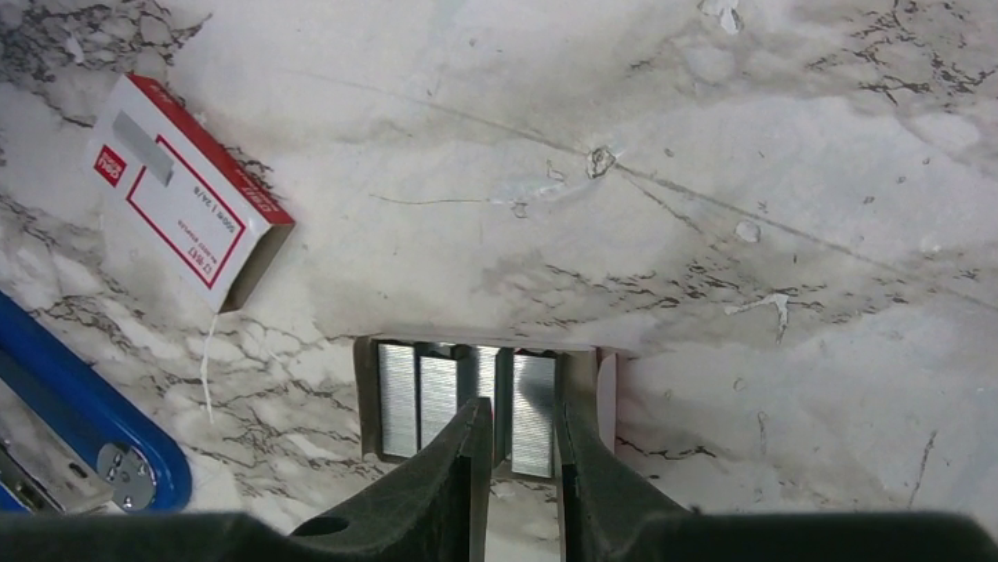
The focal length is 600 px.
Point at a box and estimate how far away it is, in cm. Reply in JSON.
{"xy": [180, 189], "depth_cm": 18.5}
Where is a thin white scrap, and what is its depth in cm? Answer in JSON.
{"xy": [777, 297], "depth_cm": 14.9}
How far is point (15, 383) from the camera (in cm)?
21.9
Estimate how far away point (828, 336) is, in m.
0.148
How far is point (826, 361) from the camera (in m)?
0.149
